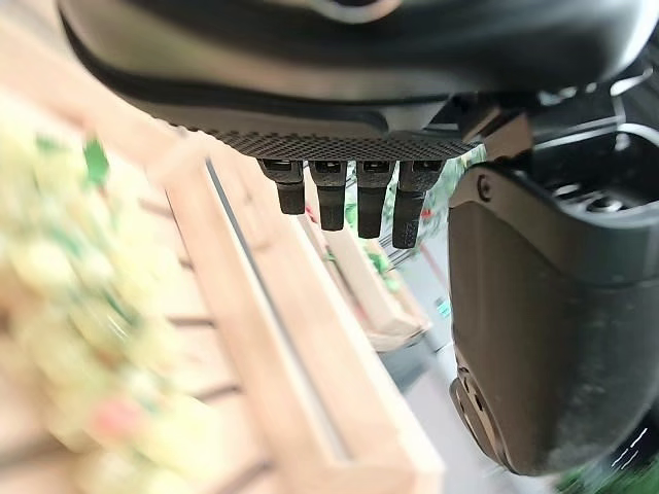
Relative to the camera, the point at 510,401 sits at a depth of 7.8 cm.
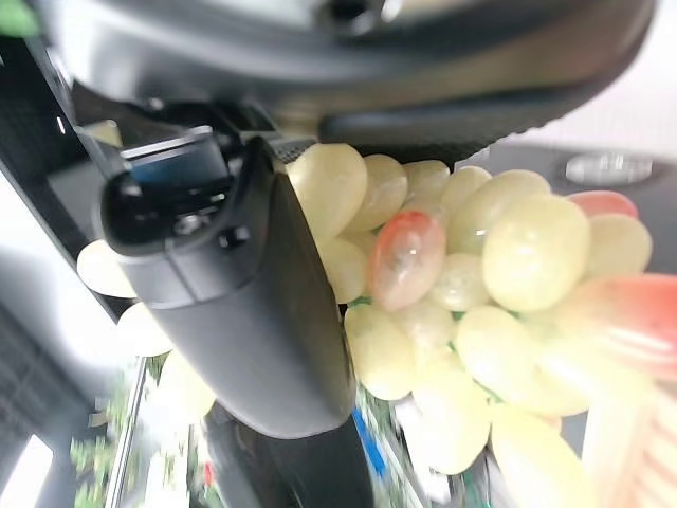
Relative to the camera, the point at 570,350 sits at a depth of 8.7 cm.
